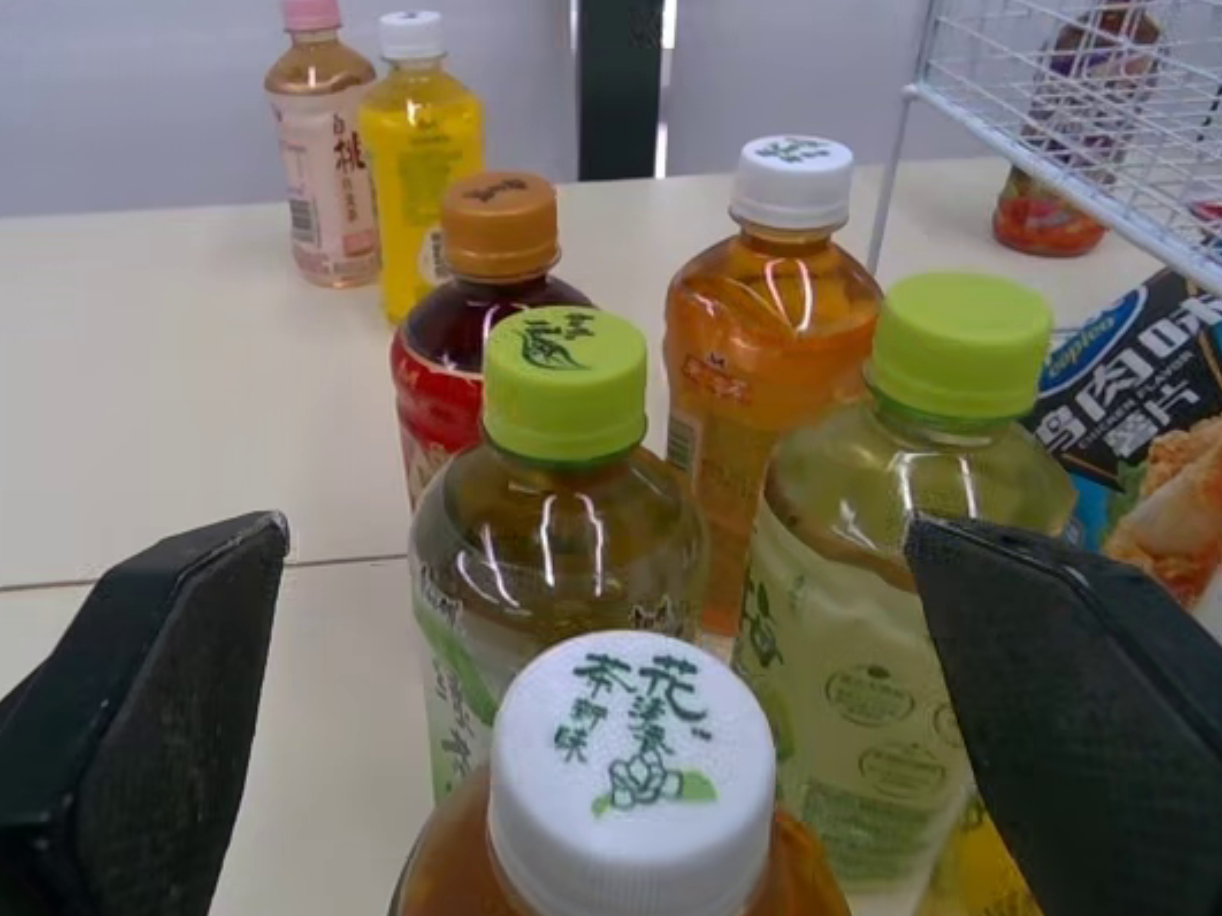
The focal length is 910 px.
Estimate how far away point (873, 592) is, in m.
0.178
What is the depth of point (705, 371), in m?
0.258
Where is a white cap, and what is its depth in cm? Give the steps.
Pixel: (634, 746)
Opposite edges: (494, 788), (772, 802)
Size in the image = √((772 − 494)² + (802 − 788)²) = 278 px
True size ≈ 2.7 cm
Depth = focal length × true size / size in the image = 910 × 2.7 / 278 = 8.8 cm
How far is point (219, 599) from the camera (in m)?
0.081
